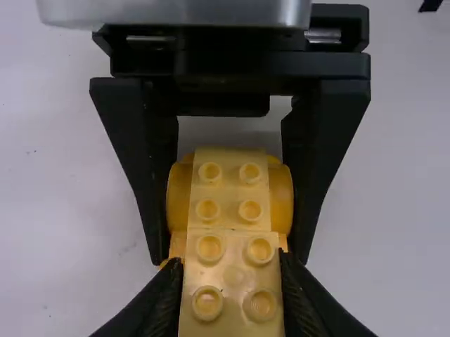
How far off is the yellow assembly near (232, 232) from the hand's fingertips? Reply in plain English.
=> Straight-line range from the fingertips to the yellow assembly near (232, 232): 14 millimeters.
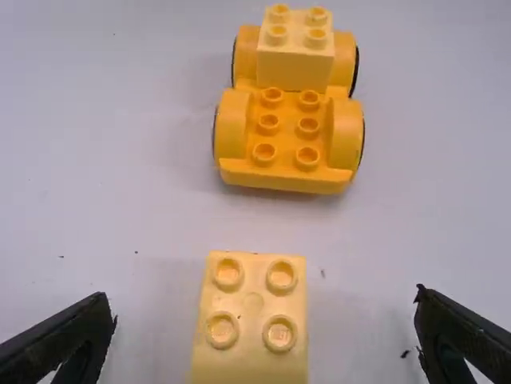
How far off is the loose yellow block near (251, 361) from the hand's fingertips? Reply in plain English.
=> Straight-line range from the fingertips to the loose yellow block: 15 millimeters.
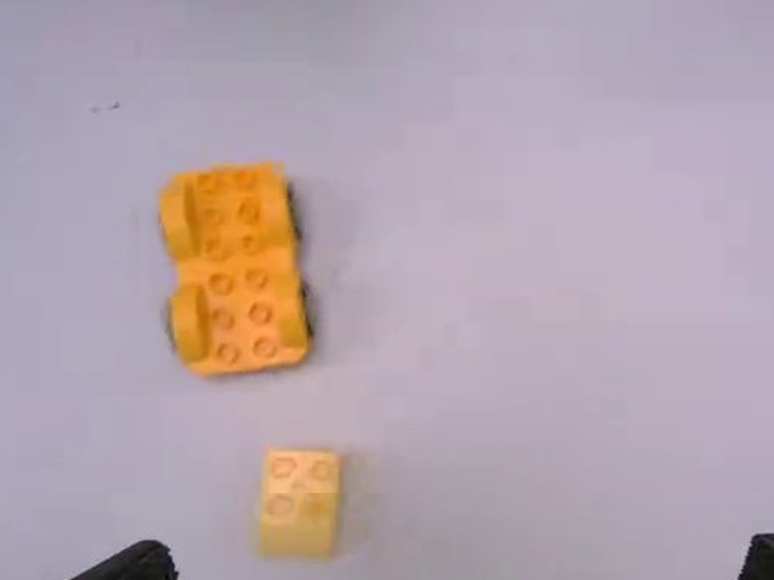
How far off is the loose yellow block from the hand's fingertips? Reply in plain English.
=> Straight-line range from the fingertips to the loose yellow block: 174 millimeters.
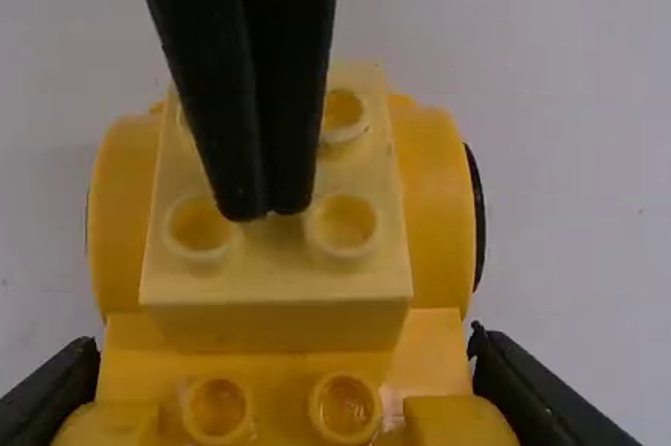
How far off is the pale yellow block near (276, 276) from the hand's fingertips? Reply in plain English.
=> Straight-line range from the fingertips to the pale yellow block near (276, 276): 28 millimeters.
